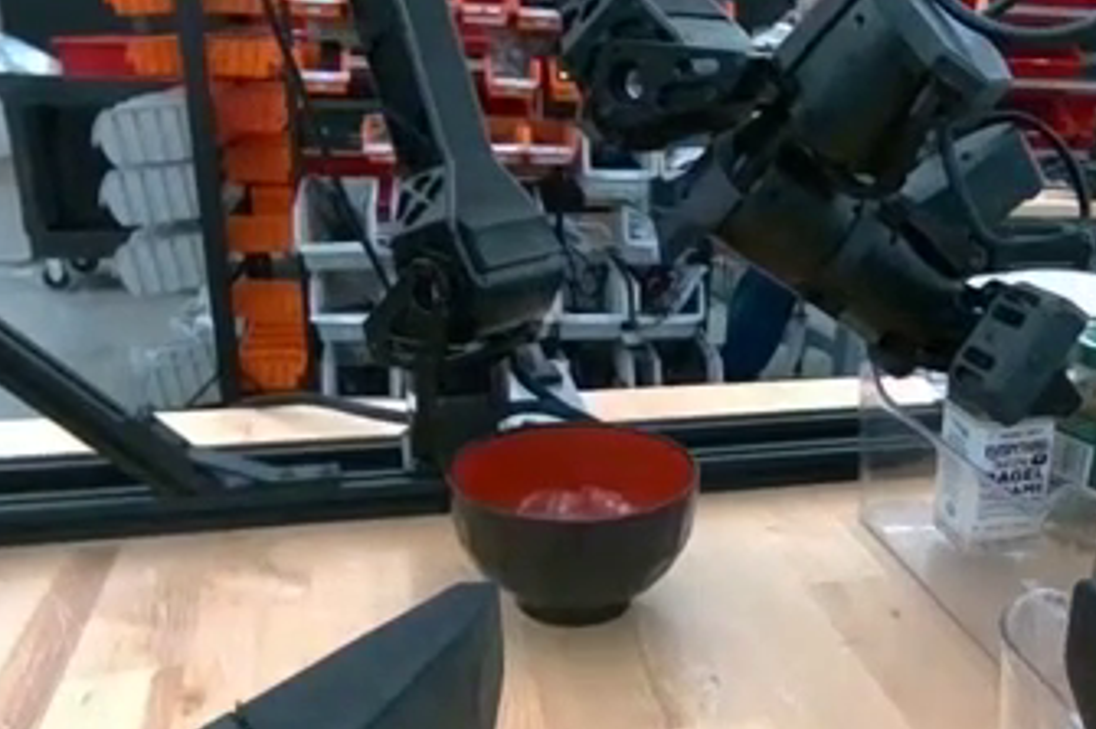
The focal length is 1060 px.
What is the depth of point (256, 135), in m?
2.41
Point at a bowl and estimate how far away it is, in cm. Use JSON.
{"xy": [567, 488], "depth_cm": 52.8}
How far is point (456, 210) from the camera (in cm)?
51.7
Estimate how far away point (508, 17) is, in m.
2.12
